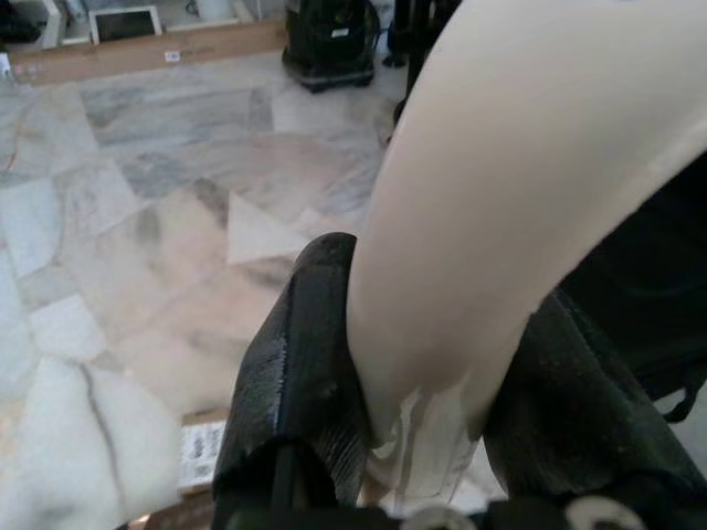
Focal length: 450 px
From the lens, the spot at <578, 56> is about 0.063 metres away.
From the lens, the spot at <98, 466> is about 0.736 metres away.
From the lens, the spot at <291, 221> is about 1.088 metres away.
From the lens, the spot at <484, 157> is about 0.073 metres away.
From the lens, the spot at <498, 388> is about 0.073 metres away.
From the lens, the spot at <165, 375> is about 0.834 metres away.
